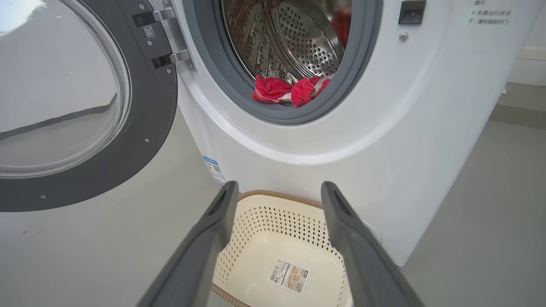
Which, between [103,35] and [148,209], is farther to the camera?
[148,209]

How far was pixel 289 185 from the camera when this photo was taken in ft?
1.605

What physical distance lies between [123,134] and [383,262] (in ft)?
1.602

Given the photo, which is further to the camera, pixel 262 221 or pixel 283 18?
pixel 283 18

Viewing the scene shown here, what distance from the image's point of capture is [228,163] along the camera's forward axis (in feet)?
1.968

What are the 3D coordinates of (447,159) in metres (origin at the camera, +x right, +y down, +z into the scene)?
(0.220, -0.014, 0.256)

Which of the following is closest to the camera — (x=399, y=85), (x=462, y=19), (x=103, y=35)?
(x=462, y=19)

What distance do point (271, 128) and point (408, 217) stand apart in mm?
298

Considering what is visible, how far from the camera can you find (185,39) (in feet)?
1.367

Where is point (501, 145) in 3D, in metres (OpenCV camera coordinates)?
(0.832, -0.092, 0.715)

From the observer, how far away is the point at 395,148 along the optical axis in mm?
287

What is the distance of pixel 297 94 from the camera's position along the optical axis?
0.394 m

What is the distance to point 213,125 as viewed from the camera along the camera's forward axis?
517mm

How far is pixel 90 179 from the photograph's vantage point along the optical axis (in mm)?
408

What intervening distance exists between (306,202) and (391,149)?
0.224 meters

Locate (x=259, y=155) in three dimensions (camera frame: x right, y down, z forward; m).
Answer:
(-0.029, -0.035, 0.485)

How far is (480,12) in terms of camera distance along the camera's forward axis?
0.165 metres

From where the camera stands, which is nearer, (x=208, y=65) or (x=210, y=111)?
(x=208, y=65)

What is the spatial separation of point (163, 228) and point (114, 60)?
487mm

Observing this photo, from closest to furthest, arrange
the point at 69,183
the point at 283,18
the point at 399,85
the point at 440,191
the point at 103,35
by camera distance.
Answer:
the point at 399,85
the point at 440,191
the point at 103,35
the point at 69,183
the point at 283,18

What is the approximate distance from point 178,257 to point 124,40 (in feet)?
1.463

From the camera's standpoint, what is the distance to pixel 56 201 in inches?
15.14

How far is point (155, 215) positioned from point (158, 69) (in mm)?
493
